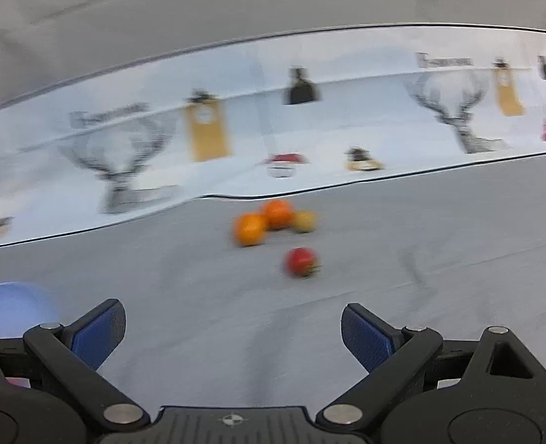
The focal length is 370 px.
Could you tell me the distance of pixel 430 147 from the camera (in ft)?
1.982

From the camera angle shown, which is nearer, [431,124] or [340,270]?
[340,270]

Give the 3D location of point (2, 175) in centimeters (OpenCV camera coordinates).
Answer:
(-49.5, -8.7, 55.5)

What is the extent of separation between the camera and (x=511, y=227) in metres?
0.425

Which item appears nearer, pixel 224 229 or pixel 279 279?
pixel 279 279

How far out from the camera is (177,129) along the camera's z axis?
59.6 centimetres

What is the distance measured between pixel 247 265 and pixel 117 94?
0.371 metres

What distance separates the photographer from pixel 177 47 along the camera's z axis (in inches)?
21.42

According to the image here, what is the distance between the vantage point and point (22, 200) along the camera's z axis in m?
0.557

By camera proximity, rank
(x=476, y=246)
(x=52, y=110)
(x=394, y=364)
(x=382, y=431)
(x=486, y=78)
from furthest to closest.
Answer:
(x=486, y=78)
(x=52, y=110)
(x=476, y=246)
(x=394, y=364)
(x=382, y=431)

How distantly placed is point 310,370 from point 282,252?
6.31 inches

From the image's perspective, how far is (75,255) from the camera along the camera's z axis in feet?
1.427

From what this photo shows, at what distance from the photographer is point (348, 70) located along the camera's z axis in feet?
1.963

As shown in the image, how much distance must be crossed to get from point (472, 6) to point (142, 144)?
702mm

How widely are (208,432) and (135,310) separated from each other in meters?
0.339

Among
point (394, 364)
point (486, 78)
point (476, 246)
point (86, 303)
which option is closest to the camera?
point (394, 364)

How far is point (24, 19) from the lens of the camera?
46.7 cm

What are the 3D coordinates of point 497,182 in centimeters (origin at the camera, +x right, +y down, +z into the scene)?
(35.8, -6.0, 51.5)

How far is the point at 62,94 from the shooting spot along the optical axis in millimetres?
530

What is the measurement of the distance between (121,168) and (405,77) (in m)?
0.527

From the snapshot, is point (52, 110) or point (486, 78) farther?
point (486, 78)

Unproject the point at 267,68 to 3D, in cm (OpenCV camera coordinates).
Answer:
(-0.5, -25.2, 58.0)

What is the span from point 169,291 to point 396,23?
578mm
